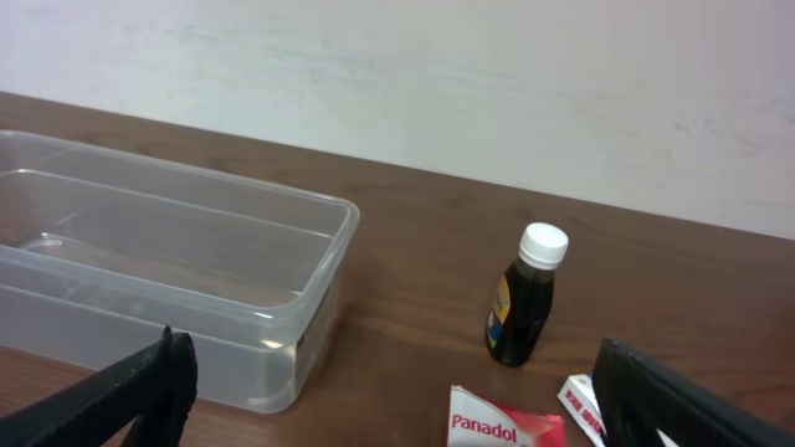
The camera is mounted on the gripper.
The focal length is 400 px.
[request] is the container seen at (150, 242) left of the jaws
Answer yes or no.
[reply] yes
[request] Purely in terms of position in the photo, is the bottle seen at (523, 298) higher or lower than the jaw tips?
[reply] higher
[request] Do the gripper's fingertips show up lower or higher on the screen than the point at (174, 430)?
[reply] higher
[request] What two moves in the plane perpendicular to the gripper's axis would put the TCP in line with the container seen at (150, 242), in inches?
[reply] 8.4 inches left, then 3.6 inches down
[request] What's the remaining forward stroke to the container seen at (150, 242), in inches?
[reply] ~9.4 inches
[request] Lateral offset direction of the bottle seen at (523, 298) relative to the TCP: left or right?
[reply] right
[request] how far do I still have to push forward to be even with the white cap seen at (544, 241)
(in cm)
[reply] ~16.9 centimeters
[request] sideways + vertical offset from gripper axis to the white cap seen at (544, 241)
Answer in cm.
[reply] 10.0 centimeters right, then 5.3 centimeters down
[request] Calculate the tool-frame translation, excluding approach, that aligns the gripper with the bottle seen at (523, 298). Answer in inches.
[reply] 3.6 inches right, then 3.9 inches down
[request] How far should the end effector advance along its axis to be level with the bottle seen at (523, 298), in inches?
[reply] ~6.6 inches
